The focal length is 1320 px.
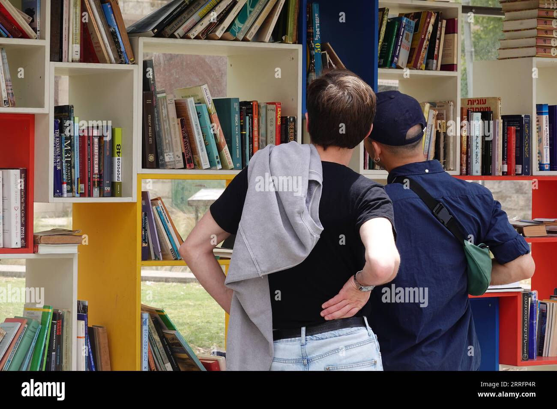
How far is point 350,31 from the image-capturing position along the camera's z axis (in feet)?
21.0

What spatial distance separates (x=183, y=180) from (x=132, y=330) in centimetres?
1554

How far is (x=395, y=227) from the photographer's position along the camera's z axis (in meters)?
3.74

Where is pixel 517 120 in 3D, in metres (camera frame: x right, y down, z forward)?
(1.34, -0.47, 7.39)

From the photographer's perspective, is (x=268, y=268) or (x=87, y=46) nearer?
(x=268, y=268)

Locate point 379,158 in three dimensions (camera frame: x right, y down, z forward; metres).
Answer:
(0.33, -0.15, 4.34)

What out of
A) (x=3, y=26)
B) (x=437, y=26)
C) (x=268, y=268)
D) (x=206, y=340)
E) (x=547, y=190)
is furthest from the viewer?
(x=206, y=340)

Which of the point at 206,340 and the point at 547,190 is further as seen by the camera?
the point at 206,340

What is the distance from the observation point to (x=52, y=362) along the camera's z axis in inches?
220

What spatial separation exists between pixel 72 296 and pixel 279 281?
2406 millimetres

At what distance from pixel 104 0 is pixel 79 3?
0.14 metres

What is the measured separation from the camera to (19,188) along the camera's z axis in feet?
18.1

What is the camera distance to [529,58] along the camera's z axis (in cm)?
744

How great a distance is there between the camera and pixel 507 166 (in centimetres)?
736

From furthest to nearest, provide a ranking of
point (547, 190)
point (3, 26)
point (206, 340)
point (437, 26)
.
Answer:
point (206, 340) > point (547, 190) > point (437, 26) > point (3, 26)

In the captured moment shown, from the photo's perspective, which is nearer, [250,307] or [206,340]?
[250,307]

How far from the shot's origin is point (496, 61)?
784cm

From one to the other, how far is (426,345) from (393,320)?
13 centimetres

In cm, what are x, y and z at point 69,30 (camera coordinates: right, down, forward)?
(-89, -74, 561)

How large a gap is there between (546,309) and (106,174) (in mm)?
2942

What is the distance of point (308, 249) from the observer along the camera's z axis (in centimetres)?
327

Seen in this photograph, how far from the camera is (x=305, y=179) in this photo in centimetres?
332

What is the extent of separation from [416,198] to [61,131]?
2067 mm
